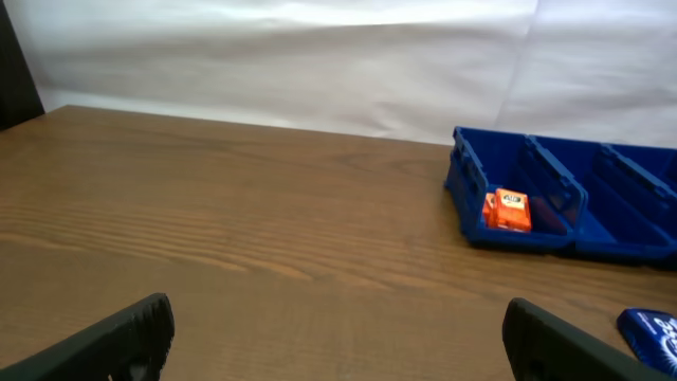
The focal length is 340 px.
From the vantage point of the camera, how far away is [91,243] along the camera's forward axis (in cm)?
34.2

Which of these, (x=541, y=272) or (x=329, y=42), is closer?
(x=541, y=272)

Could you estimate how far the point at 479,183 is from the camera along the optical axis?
35.8 centimetres

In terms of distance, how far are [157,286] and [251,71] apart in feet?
1.281

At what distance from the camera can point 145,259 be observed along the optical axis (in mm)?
330

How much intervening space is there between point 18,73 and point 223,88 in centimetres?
34.2

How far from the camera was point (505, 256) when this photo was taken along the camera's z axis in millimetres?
369

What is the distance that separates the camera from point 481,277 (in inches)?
13.41

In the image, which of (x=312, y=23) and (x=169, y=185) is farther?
(x=312, y=23)

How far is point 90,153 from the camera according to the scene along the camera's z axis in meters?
0.494

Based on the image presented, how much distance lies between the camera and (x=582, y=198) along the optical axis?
0.335 meters

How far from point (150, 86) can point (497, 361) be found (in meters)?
0.651

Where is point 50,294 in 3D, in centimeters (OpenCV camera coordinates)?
(-23.9, 8.8, 28.9)

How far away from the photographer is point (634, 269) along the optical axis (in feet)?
1.197

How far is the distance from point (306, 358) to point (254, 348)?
0.040m

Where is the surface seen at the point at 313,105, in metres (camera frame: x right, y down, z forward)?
(-0.030, -0.147, 0.586)

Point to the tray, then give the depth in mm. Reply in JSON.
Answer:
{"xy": [471, 196], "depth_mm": 377}
